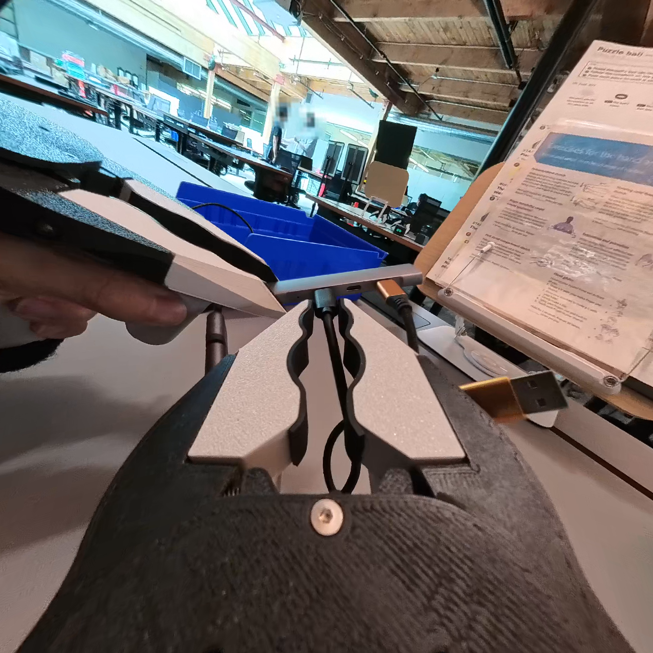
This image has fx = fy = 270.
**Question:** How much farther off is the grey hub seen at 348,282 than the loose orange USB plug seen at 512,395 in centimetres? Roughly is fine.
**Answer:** 7

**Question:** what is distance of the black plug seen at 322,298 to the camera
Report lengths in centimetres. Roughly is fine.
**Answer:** 15

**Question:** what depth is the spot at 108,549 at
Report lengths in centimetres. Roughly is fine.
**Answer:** 5

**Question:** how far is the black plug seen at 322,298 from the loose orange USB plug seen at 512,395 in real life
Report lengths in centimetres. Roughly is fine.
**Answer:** 9

